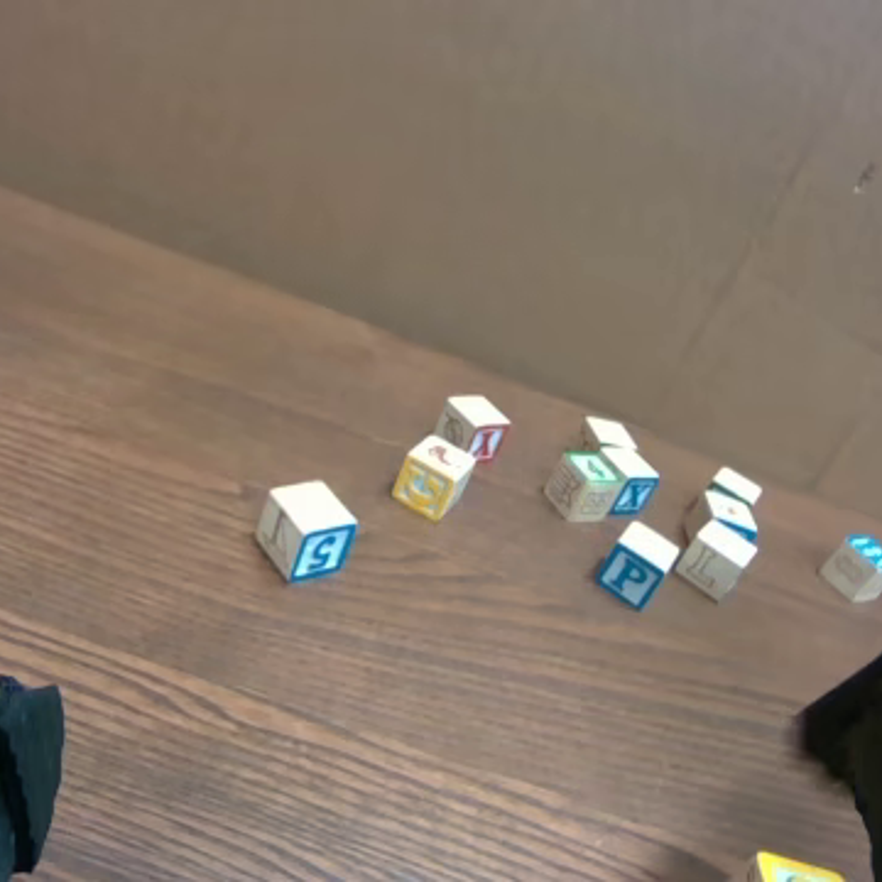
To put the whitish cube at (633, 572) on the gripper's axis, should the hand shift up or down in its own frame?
down

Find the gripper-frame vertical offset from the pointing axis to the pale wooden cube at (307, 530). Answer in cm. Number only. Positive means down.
11.1

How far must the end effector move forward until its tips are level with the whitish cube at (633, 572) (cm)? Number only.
27.9

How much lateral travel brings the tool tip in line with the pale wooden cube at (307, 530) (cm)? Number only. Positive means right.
-5.0

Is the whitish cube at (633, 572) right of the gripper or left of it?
right

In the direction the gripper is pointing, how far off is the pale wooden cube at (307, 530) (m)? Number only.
0.219

